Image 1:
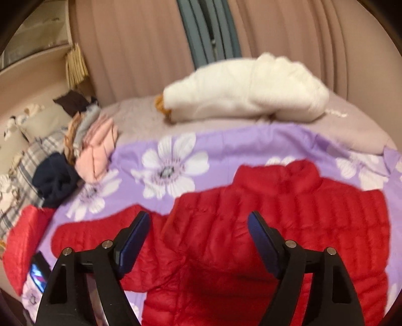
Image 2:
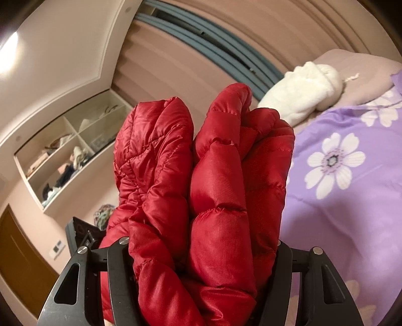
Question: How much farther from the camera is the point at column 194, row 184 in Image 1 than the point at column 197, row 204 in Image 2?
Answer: 11.4 inches

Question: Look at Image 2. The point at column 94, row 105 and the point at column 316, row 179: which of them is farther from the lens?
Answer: the point at column 94, row 105

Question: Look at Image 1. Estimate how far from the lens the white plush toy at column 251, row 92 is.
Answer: 14.1 inches

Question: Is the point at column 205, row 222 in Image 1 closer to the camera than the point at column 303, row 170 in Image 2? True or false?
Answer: true

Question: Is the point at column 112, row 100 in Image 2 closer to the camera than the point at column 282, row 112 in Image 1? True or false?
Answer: false

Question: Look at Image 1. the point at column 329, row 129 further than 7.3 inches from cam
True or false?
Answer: true

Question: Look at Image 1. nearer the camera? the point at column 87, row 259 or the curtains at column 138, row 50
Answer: the point at column 87, row 259

